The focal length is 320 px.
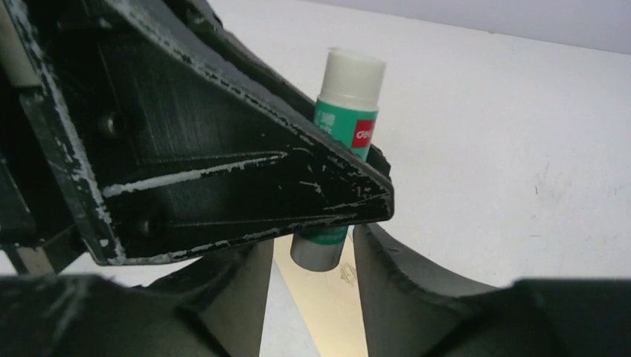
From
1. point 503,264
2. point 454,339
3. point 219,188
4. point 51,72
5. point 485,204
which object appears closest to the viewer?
point 454,339

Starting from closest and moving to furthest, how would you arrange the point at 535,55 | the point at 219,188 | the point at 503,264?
the point at 219,188
the point at 503,264
the point at 535,55

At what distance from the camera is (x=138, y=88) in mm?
80

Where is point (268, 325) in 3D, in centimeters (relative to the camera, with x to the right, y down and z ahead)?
(-6.5, 19.5, 43.2)

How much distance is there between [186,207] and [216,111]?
0.030 m

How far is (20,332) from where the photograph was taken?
0.030 meters

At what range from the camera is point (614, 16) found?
19.80 inches

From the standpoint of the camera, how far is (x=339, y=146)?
3.48 inches

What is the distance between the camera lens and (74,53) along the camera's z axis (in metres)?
0.072

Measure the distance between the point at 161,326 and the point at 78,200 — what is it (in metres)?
0.054

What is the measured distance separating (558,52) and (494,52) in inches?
3.96

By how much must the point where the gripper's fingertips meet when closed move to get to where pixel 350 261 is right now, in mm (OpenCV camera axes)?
(50, 94, 299)

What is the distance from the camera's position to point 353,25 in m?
0.627

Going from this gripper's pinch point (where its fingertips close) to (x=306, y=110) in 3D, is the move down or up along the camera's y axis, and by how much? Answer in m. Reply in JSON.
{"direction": "up", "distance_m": 0.042}

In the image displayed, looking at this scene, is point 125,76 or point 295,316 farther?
point 295,316

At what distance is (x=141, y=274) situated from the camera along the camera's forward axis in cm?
47.2

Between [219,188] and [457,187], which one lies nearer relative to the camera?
[219,188]

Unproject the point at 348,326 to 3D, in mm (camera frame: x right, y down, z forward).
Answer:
(42, 189, 417)

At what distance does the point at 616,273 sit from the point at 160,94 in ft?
1.771

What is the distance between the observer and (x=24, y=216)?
0.080m

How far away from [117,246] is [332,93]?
0.073 m

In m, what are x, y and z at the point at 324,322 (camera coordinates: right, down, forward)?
(0.010, 0.187, 0.424)

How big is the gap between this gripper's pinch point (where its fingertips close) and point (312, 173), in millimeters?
63

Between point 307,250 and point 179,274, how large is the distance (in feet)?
0.145

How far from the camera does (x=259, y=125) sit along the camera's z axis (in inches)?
3.31

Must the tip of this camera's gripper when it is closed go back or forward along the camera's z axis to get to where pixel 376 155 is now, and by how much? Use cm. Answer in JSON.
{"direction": "back", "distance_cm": 3.6}

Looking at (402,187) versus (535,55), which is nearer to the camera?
(402,187)
